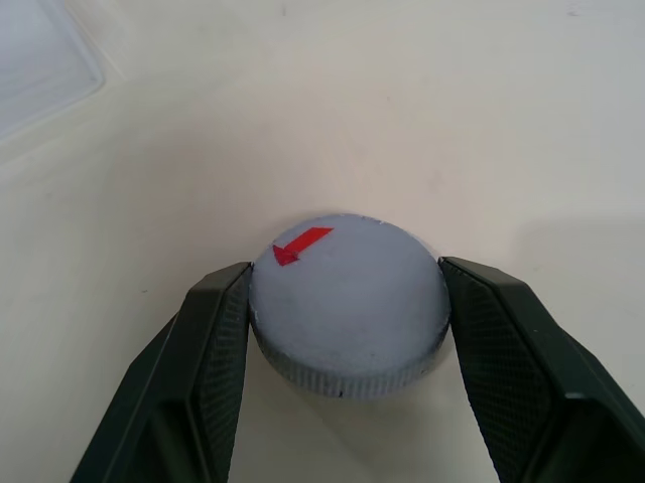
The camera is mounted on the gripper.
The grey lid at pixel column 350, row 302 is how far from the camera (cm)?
8.6 centimeters or so.
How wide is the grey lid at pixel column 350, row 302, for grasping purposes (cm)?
My estimate is 4.5 centimeters.
